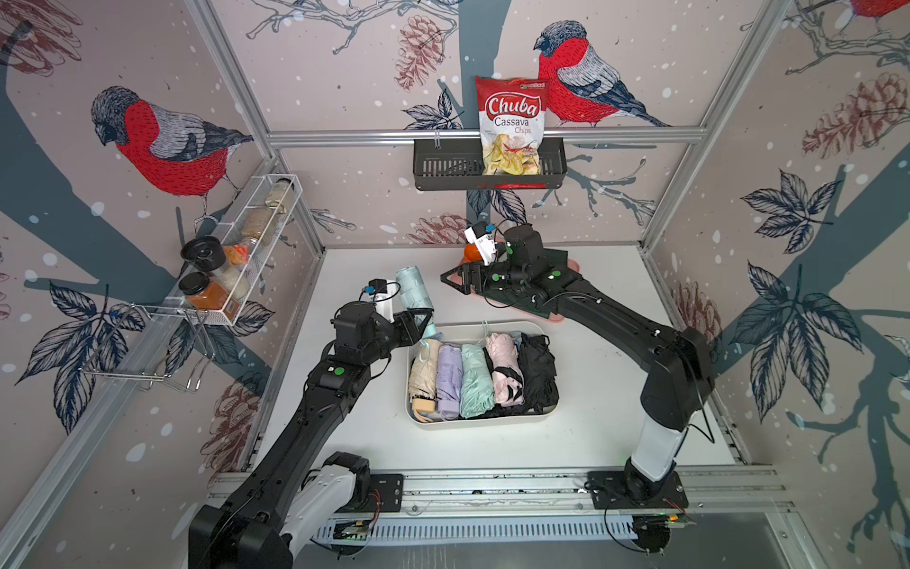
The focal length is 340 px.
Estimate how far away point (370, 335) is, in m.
0.61
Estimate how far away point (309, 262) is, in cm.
123.5
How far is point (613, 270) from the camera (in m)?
1.16
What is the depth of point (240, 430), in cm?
85.4
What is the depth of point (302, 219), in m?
1.15
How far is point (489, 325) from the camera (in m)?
0.93
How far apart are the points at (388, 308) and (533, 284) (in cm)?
29.0
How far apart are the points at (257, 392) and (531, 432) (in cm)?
72.4
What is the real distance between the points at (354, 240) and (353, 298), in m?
0.27
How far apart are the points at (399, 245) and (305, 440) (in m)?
0.86
